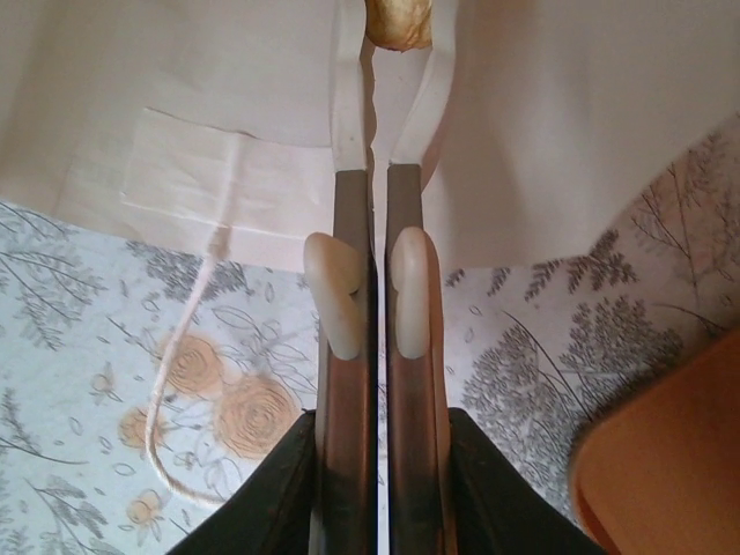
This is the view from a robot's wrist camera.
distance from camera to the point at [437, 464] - 7.2 centimeters
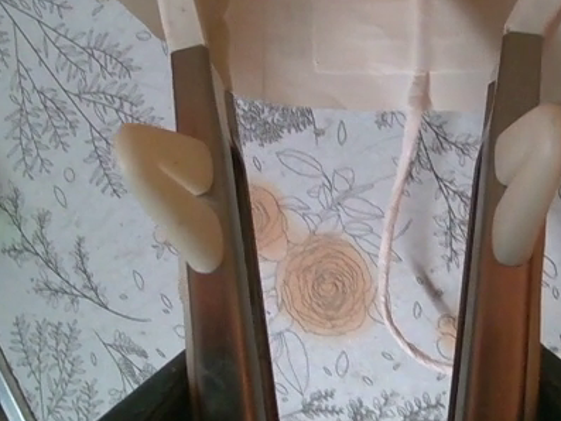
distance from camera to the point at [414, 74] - 19.2 centimeters
